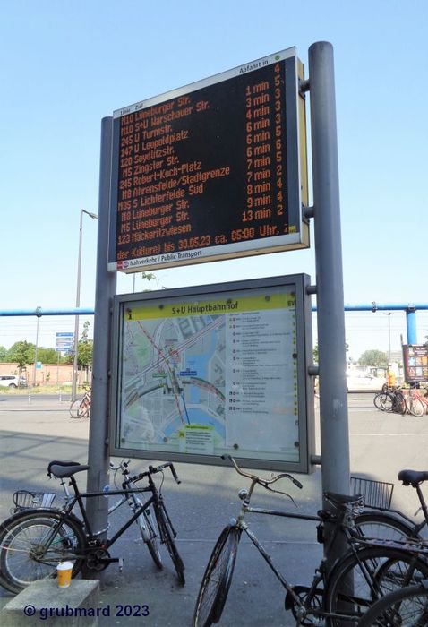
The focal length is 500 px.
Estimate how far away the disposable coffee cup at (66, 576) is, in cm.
297.1
